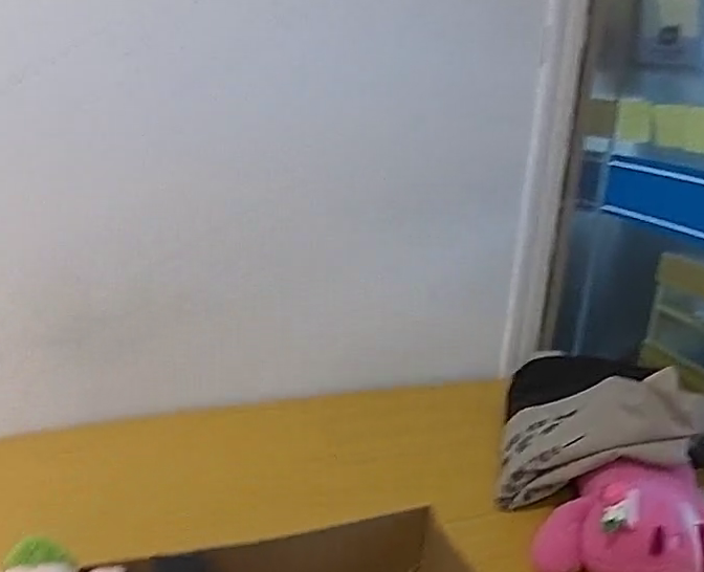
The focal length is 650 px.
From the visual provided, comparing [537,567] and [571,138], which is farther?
[571,138]

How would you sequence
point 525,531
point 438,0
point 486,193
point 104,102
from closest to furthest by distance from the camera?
point 525,531, point 104,102, point 438,0, point 486,193

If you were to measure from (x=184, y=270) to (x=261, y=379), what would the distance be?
0.224 meters

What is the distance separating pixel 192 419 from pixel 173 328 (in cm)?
14.4

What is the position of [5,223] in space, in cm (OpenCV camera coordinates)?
(-49.7, -11.7, 83.3)

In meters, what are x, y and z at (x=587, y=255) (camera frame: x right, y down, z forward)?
(0.433, -0.069, 1.155)

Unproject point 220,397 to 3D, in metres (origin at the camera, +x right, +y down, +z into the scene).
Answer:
(-0.214, 0.171, 1.018)

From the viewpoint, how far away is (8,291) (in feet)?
2.810

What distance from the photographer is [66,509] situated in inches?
28.32

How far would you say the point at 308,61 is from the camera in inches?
36.74

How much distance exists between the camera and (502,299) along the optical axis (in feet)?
3.826

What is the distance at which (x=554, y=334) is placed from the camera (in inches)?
46.88

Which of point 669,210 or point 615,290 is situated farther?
point 615,290

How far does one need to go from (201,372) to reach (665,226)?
0.786 metres

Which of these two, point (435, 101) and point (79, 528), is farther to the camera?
point (435, 101)

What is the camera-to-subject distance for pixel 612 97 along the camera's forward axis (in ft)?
3.553

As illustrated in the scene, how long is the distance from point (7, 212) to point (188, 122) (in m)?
0.284

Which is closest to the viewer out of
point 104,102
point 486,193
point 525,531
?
point 525,531

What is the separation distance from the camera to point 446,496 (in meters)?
0.783

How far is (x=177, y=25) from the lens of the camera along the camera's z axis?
2.800 ft

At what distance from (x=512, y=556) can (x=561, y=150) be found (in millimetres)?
742

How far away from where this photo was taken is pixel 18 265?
0.854m

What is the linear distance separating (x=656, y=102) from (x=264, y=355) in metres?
0.783
